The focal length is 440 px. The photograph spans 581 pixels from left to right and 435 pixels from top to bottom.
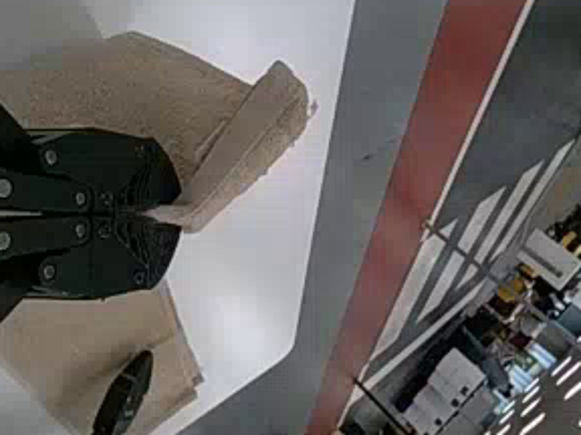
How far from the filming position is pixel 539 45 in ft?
9.843

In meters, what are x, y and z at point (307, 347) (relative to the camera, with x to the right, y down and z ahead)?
(0.152, 1.099, 3.702)

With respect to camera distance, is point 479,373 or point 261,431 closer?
point 261,431

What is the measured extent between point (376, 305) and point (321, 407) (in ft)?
6.434

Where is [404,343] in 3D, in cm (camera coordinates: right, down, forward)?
(168.1, 185.4, 631.0)

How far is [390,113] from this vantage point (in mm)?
2257

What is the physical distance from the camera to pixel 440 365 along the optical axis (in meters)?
8.401

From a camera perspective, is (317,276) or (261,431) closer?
(317,276)

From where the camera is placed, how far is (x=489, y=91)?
2926 mm

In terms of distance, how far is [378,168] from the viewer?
2543mm

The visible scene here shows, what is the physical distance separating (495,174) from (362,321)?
200.0 centimetres

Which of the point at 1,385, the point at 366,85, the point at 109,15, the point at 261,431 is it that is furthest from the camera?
the point at 261,431

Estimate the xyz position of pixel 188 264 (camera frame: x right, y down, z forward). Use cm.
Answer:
(-12.8, 6.0, 56.9)

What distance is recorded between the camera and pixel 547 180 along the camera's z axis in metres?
6.065

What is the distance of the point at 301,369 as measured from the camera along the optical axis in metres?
3.950

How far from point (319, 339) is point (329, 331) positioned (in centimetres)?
12.5

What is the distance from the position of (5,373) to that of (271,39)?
0.458 m

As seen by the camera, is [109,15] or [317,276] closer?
[109,15]

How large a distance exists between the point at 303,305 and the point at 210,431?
1.291m

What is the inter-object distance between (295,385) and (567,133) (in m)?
4.558

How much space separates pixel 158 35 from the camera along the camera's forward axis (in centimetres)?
36.2

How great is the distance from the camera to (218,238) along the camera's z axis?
1.887ft

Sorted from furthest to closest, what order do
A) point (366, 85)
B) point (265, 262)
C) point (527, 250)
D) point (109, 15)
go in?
point (527, 250), point (366, 85), point (265, 262), point (109, 15)
